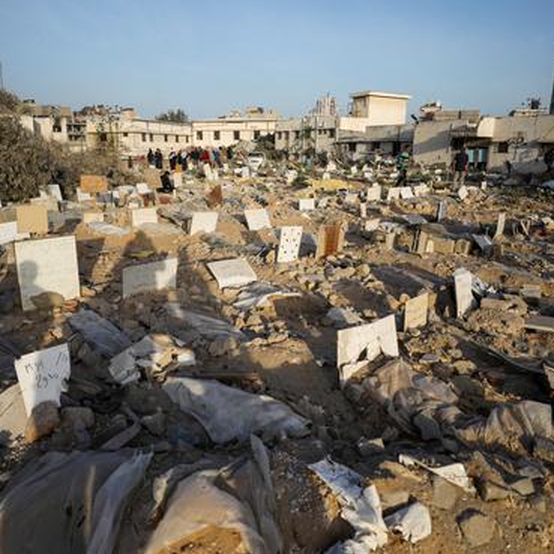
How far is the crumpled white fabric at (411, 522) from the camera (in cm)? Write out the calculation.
Opposite edges: (388, 528), (429, 508)
Physical span ~ 22.5 cm
Span in pixels = sqrt((429 - 388)**2 + (528 - 508)**2) = 46 px
Focal length ~ 460 px
Distance = focal length * physical span / span in pixels = 460 * 22.5 / 46 = 225.0 cm
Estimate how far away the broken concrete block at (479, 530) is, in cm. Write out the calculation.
Opposite edges: (458, 527), (495, 527)
Physical span ~ 19.0 cm
Span in pixels = 495 - 458 = 37 px
Distance = focal length * physical span / span in pixels = 460 * 19.0 / 37 = 236.2 cm
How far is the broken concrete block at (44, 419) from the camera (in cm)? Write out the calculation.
Opposite edges: (42, 402), (42, 438)
Physical span ~ 24.6 cm
Span in pixels = 438 - 402 = 36 px
Distance = focal length * physical span / span in pixels = 460 * 24.6 / 36 = 314.3 cm
